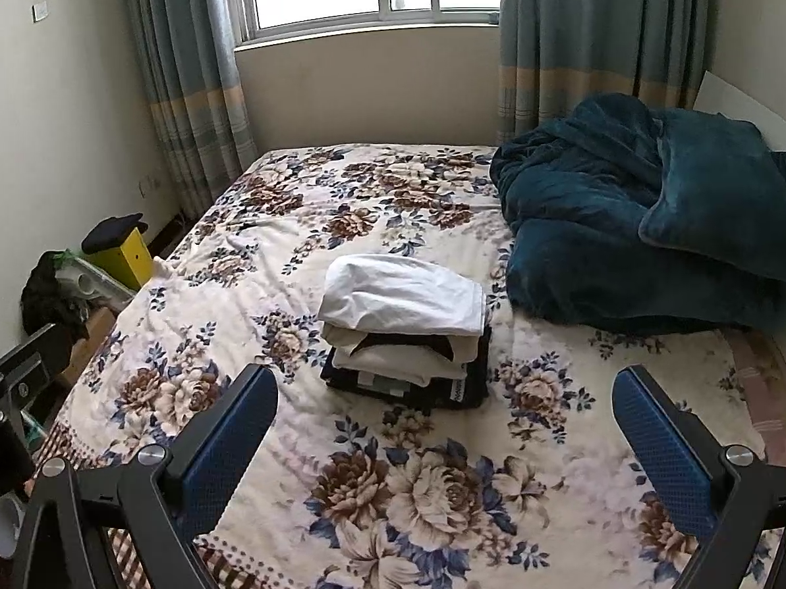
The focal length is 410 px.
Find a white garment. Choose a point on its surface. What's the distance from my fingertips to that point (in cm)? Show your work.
Where the fingertips would meet: at (448, 362), depth ≈ 12.9 cm
White garment: at (375, 293), depth ≈ 75.0 cm
Forward = object depth − fingertip depth = 75.0 − 12.9 = 62.1 cm
Right of the fingertips ≈ -13.1 cm
Down from the fingertips ≈ 4.4 cm
Straight-line distance = √(forward² + right² + down²) = √(62.1² + (-13.1)² + 4.4²) = 63.6 cm
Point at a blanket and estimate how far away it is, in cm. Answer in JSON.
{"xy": [645, 222], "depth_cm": 78.6}
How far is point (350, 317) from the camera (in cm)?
72.1
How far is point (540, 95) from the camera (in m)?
1.584
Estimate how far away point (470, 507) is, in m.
0.588
